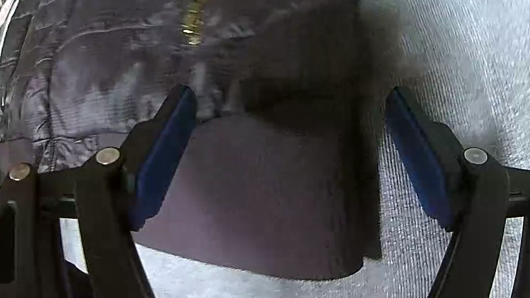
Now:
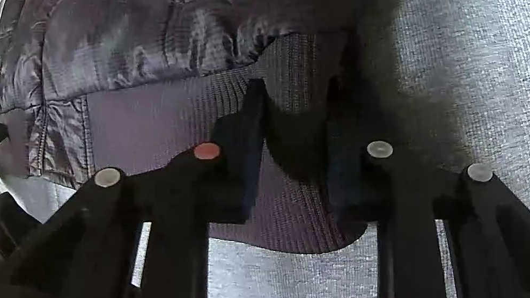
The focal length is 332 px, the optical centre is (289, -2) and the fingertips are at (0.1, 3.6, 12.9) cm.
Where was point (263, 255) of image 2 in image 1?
[268, 281]
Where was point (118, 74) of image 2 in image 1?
[129, 119]
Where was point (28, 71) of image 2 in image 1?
[35, 105]
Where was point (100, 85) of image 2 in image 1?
[112, 127]
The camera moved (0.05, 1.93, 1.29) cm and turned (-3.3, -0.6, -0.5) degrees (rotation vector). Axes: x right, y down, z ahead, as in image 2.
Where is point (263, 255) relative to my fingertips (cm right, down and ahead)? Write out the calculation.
In image 1: (268, 281)
Lens distortion: too large to triangulate
Depth ≈ 11.5 cm
Right of the camera ≈ -1.2 cm
Down from the camera ≈ 11.5 cm
Offset = (right, down, depth) − fingertips = (-1.2, 11.5, 11.5) − (0.1, 3.6, 12.9) = (-1.3, 7.9, -1.4) cm
Between the fingers? no
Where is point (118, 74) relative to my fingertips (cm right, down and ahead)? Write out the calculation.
In image 1: (129, 119)
Lens distortion: too large to triangulate
Depth ≈ 15.9 cm
Right of the camera ≈ -9.2 cm
Down from the camera ≈ 4.1 cm
Offset = (right, down, depth) − fingertips = (-9.2, 4.1, 15.9) − (0.1, 3.6, 12.9) = (-9.3, 0.5, 3.0) cm
Between the fingers? no
